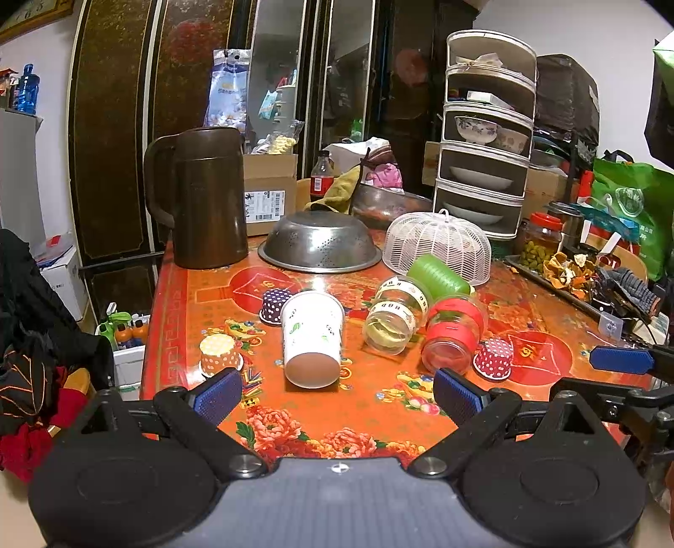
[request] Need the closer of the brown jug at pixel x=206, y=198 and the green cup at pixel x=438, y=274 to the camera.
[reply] The nearer one is the green cup.
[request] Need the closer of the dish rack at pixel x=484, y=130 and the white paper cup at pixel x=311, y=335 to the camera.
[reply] The nearer one is the white paper cup.
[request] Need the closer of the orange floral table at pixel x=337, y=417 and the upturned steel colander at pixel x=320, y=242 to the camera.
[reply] The nearer one is the orange floral table.
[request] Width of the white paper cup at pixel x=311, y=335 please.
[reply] About 0.055 meters.
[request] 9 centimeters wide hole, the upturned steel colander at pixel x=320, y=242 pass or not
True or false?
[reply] False
